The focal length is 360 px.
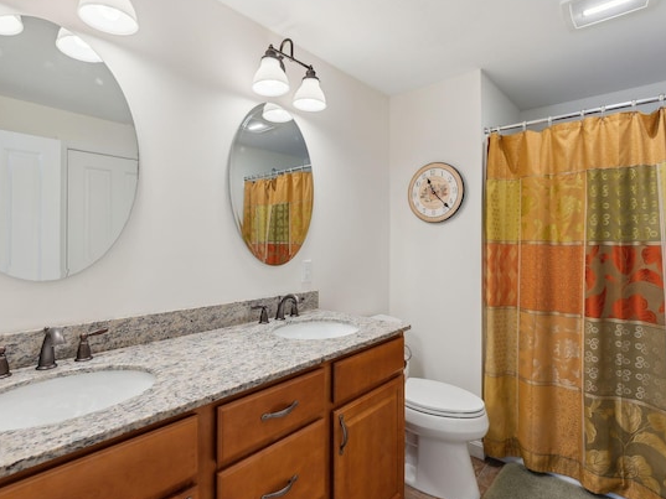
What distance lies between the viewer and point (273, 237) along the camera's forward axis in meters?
1.86

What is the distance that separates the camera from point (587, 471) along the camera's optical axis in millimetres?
1981

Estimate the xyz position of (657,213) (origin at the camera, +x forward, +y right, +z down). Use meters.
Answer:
(1.84, 1.57, -0.18)

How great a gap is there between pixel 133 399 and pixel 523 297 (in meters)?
2.11

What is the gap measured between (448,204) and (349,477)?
173cm

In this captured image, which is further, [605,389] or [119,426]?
[605,389]

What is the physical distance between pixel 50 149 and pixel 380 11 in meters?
1.53

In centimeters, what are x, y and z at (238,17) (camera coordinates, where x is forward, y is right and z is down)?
(168, -46, -111)

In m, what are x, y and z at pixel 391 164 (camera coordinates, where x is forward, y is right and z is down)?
(2.72, 0.43, -0.65)

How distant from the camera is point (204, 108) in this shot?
155 centimetres

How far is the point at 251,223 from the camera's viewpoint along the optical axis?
1.74m

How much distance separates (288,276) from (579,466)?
1.88 metres

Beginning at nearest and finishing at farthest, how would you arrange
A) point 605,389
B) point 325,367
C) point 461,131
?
point 325,367
point 605,389
point 461,131

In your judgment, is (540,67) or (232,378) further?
(540,67)

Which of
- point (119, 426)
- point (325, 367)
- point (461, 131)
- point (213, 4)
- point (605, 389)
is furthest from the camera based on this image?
point (461, 131)

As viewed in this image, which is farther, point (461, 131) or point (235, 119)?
point (461, 131)

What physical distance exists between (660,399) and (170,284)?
2346 mm

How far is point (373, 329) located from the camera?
5.26ft

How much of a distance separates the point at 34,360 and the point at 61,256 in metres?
0.33

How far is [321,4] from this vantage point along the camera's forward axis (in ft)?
5.39

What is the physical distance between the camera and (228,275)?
1644 millimetres

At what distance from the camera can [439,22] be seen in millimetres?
1823

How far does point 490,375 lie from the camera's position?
2266mm
